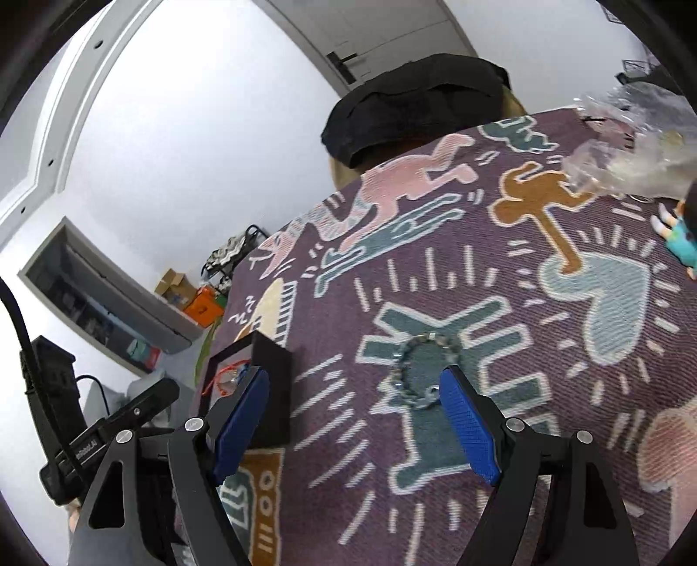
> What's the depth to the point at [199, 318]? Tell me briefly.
The camera is separated from the point at [199, 318] by 97.3 inches.
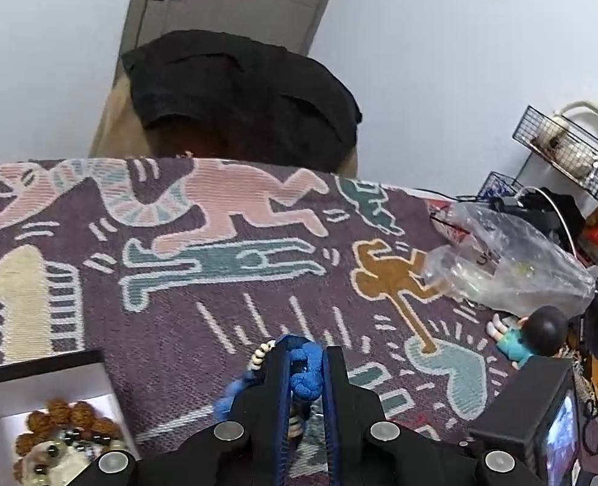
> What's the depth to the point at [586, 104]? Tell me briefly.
The camera is separated from the point at [586, 104] by 26.5 inches.
